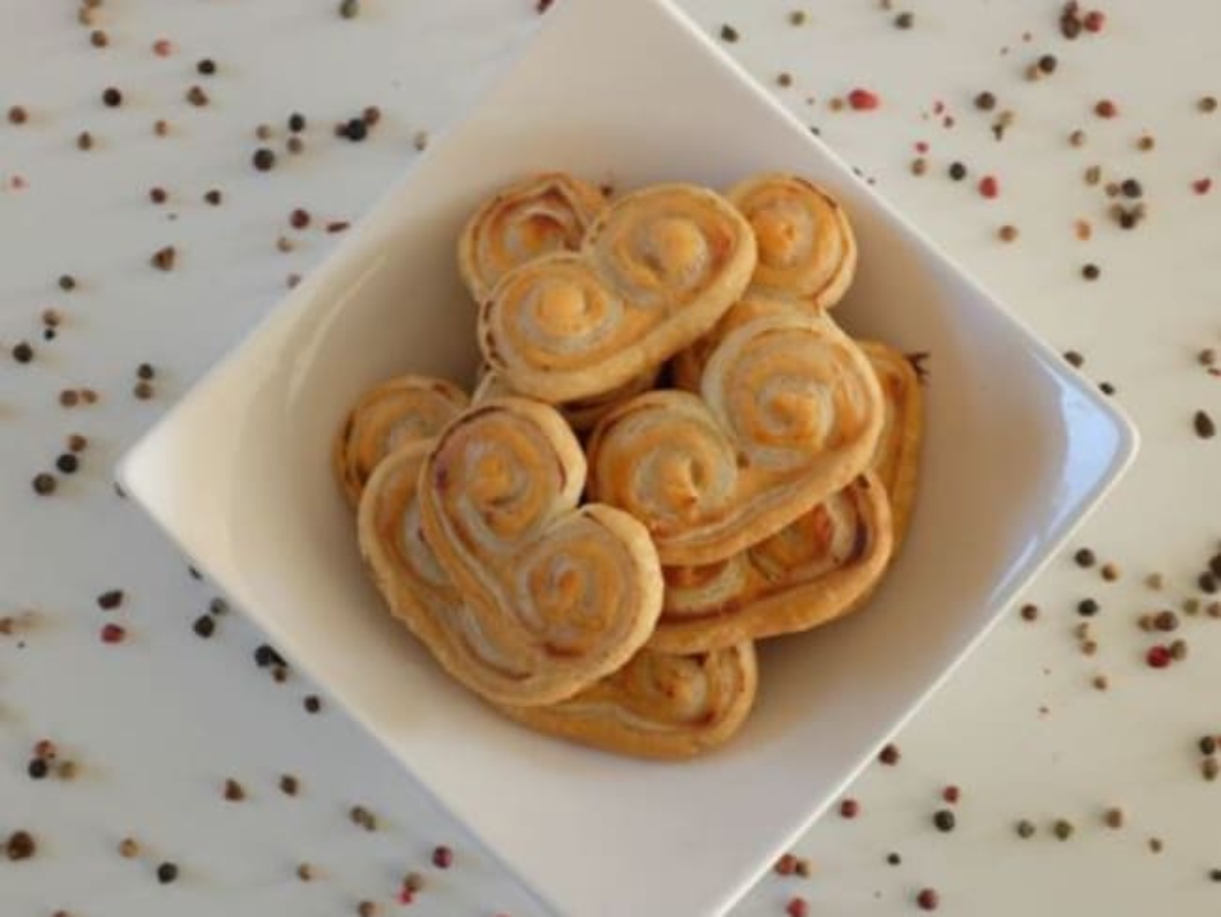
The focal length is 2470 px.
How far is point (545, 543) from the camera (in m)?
0.584
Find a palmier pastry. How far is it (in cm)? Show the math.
Location: (510, 557)
Opposite edges: (412, 451), (611, 669)
Span in pixels = sqrt((611 - 412)^2 + (669 - 451)^2) = 295 px
Actual span ≈ 7.0 cm
Distance from the camera = focal length * actual span / span in pixels = 2470 * 7.0 / 295 = 58.6 cm
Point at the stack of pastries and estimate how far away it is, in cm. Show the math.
Location: (639, 455)
Opposite edges: (476, 692), (819, 190)
Span in pixels = sqrt((819 - 476)^2 + (692 - 190)^2) = 608 px
Actual span ≈ 14.6 cm
Distance from the camera = focal length * actual span / span in pixels = 2470 * 14.6 / 608 = 59.3 cm
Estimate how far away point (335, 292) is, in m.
0.617
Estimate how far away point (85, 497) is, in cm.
69.4
